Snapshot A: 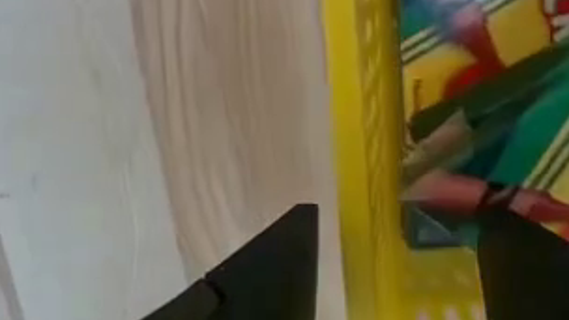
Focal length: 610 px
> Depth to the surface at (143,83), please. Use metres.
Approximately 0.154 meters
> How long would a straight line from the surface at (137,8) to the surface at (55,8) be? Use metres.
Approximately 0.020 meters
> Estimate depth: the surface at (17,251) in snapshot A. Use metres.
Approximately 0.168 meters
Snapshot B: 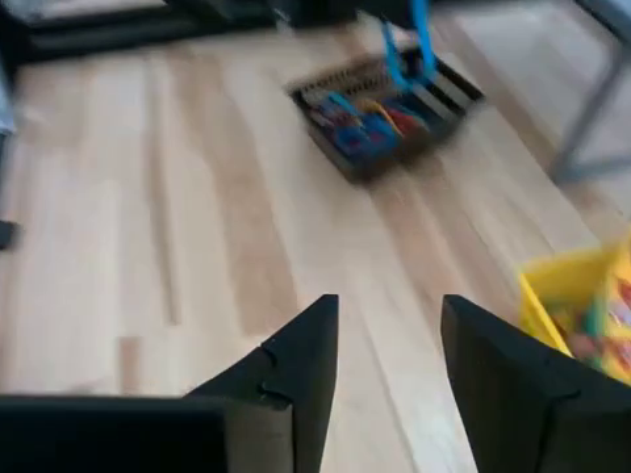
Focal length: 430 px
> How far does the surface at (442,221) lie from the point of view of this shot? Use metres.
Approximately 0.371 meters
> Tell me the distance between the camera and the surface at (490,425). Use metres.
Approximately 0.074 meters
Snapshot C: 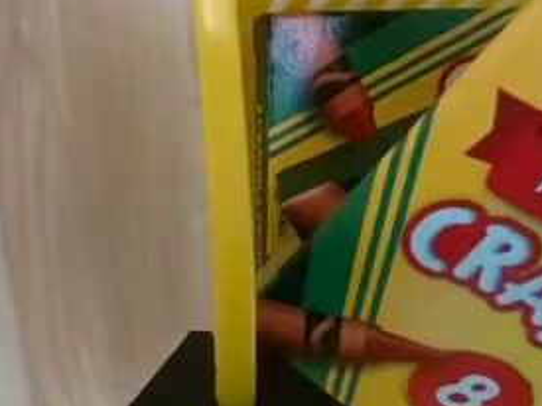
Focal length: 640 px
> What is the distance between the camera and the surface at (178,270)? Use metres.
Approximately 0.132 meters
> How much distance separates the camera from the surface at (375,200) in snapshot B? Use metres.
Approximately 0.389 meters
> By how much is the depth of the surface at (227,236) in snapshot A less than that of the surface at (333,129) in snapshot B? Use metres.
0.255 meters
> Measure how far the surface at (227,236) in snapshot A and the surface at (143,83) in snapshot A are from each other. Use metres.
Approximately 0.045 meters
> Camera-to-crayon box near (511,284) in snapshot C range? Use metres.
Approximately 0.117 meters
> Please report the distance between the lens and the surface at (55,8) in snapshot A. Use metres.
Approximately 0.150 meters
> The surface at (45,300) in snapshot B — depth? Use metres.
Approximately 0.348 meters
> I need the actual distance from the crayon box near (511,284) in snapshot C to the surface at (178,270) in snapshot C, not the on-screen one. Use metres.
Approximately 0.062 meters
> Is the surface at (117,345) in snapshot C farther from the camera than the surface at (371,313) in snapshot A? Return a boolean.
True
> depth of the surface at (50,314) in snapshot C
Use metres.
Approximately 0.128 meters
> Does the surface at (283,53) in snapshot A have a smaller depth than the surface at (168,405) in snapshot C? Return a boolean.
False
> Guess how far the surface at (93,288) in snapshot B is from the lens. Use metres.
Approximately 0.351 meters
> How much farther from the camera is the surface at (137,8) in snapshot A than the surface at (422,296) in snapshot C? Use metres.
0.033 meters
